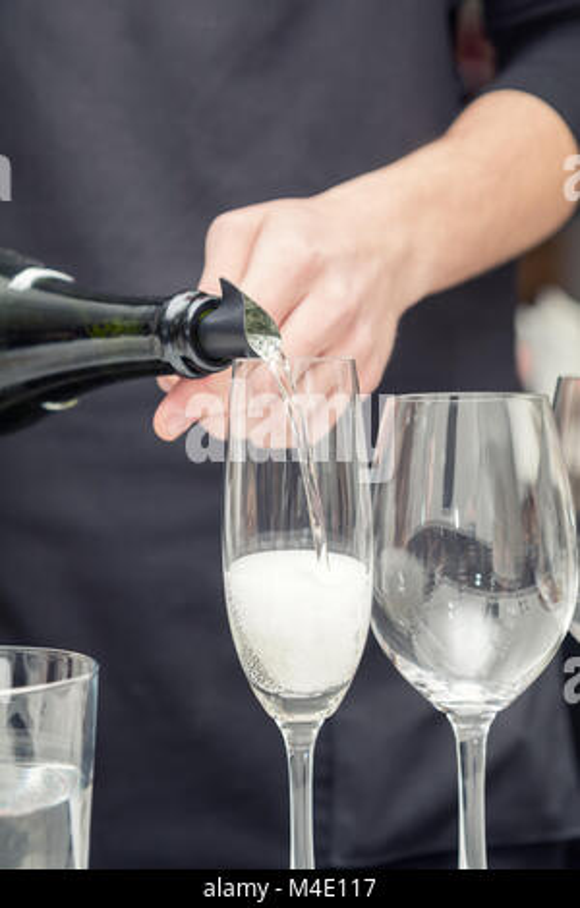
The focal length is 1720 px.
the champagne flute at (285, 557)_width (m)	0.06
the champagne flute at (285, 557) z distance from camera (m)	0.73
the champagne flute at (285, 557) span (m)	0.21
